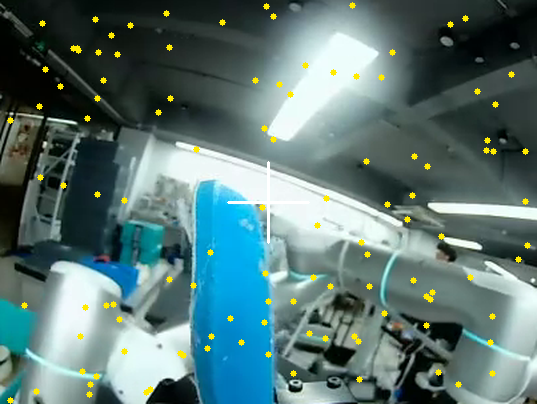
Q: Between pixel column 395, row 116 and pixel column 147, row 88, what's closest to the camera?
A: pixel column 395, row 116
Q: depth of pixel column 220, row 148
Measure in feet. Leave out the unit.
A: 14.5
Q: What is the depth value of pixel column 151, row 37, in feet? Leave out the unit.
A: 8.7
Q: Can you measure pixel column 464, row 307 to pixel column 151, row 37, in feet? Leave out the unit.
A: 11.4
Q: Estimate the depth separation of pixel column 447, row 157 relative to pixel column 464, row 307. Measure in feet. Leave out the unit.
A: 8.8
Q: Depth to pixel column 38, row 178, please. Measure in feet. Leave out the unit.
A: 9.7
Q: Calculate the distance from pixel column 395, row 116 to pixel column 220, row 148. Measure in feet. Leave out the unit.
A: 9.1
